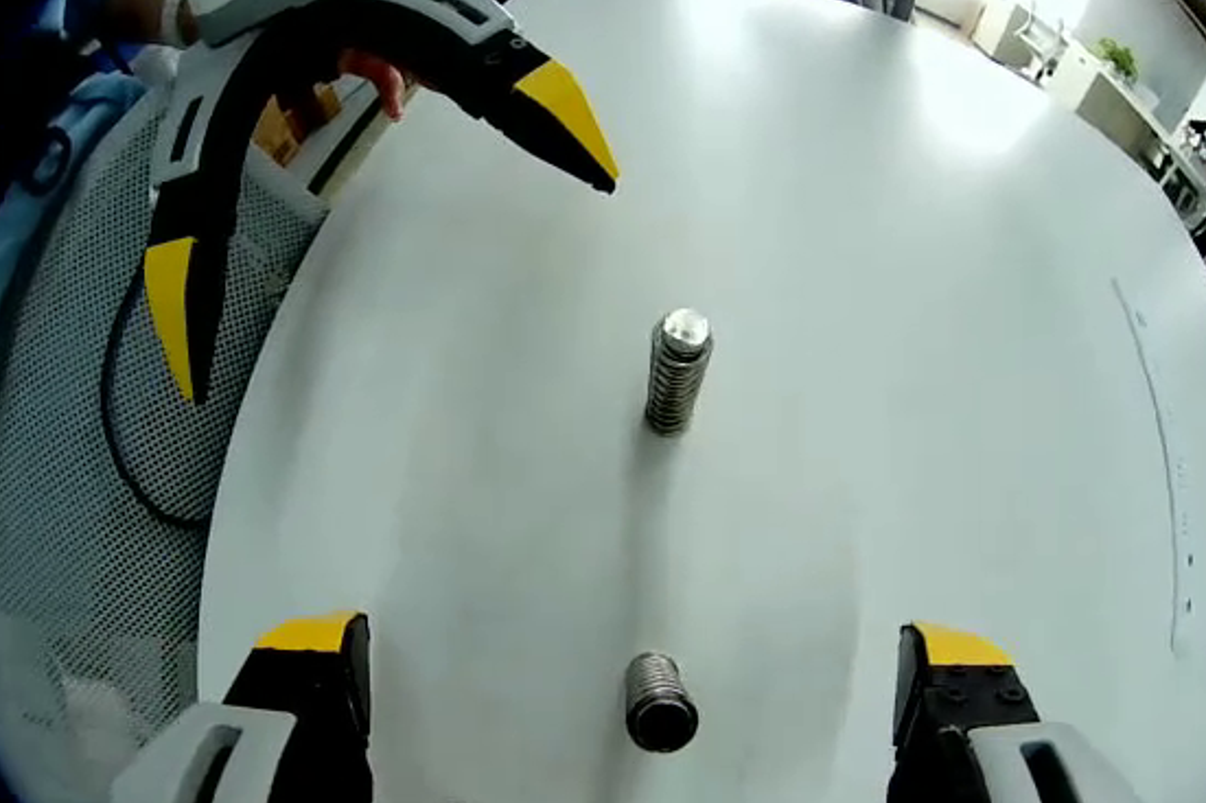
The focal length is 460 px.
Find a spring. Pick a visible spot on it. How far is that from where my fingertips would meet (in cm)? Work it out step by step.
Where the fingertips would meet: pixel (636, 617), depth: about 12.5 cm
Spring: pixel (683, 342), depth: about 11.0 cm
Forward = object depth - fingertip depth = 11.0 - 12.5 = -1.5 cm
Right of the fingertips: about 1.1 cm
Down from the fingertips: about -7.7 cm
Distance = sqrt(forward^2 + right^2 + down^2) = sqrt((-1.5)^2 + 1.1^2 + (-7.7)^2) = 7.9 cm
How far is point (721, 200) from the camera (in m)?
0.206
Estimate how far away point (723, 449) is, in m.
0.160
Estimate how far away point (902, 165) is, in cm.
22.5
